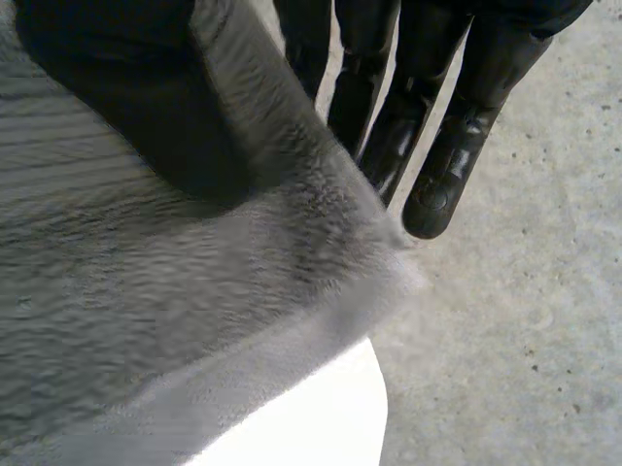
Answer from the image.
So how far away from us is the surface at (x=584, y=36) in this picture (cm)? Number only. 43.7
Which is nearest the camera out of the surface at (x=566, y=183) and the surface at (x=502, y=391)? surface at (x=566, y=183)
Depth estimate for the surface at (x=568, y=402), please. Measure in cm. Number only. 51.3
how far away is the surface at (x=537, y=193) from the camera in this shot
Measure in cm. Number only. 48.1
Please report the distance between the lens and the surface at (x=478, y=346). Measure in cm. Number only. 53.8
